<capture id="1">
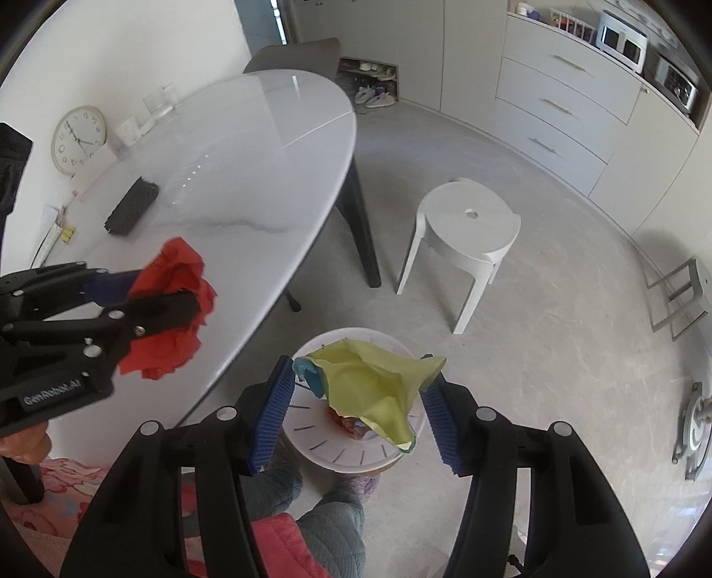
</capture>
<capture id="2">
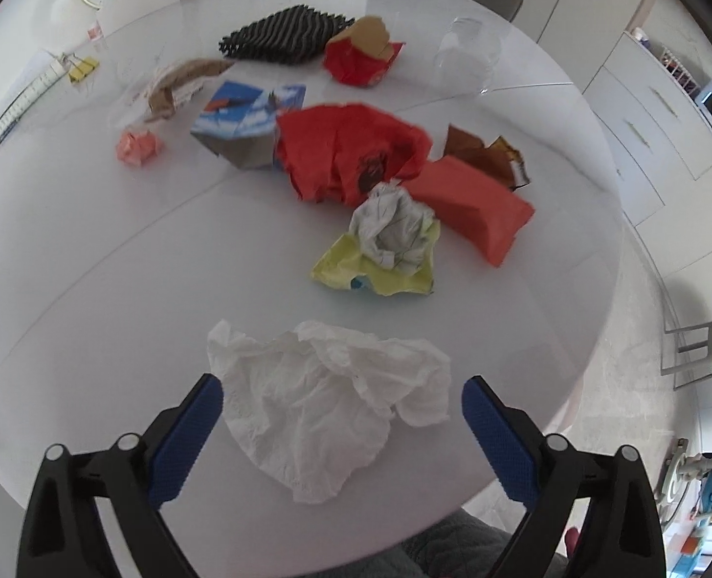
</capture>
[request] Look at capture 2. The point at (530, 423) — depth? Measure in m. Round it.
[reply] About 0.07 m.
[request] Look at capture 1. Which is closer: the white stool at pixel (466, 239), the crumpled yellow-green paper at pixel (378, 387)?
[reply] The crumpled yellow-green paper.
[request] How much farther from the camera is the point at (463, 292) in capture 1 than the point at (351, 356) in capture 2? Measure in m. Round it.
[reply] 0.92 m.
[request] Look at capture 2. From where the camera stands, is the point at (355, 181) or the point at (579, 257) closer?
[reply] The point at (355, 181).
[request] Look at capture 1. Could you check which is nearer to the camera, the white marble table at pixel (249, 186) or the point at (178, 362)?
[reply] The point at (178, 362).
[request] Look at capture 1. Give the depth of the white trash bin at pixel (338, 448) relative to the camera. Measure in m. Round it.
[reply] About 0.48 m.
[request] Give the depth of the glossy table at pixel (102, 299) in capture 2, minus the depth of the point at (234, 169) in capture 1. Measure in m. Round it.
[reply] -0.24 m.
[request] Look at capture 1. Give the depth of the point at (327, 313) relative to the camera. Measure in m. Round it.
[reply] About 1.06 m.
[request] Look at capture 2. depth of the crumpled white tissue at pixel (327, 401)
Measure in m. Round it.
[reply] About 0.12 m.
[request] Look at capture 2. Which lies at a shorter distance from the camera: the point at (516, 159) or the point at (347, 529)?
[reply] The point at (347, 529).
